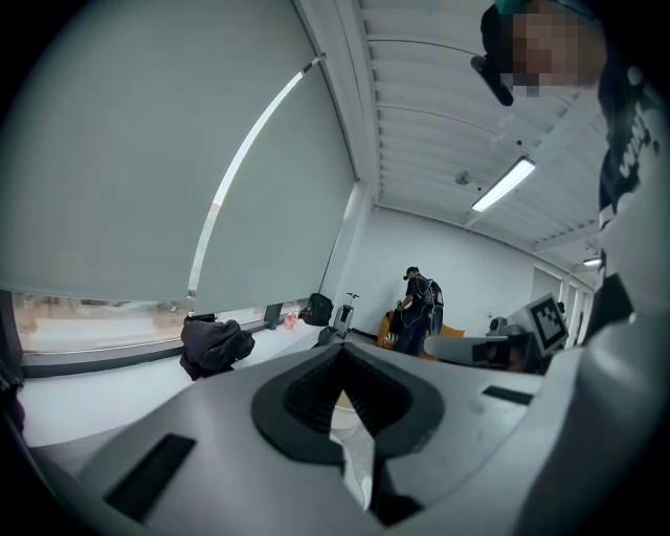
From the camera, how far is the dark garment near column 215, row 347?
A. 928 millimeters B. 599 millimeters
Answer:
B
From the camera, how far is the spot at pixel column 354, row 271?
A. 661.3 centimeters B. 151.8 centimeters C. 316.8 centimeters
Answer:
C
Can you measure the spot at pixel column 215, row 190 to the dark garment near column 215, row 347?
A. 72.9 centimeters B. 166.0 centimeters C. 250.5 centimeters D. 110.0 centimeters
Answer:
A
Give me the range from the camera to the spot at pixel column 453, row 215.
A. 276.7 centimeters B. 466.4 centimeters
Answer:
A
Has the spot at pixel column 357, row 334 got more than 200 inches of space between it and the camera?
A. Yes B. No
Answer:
B
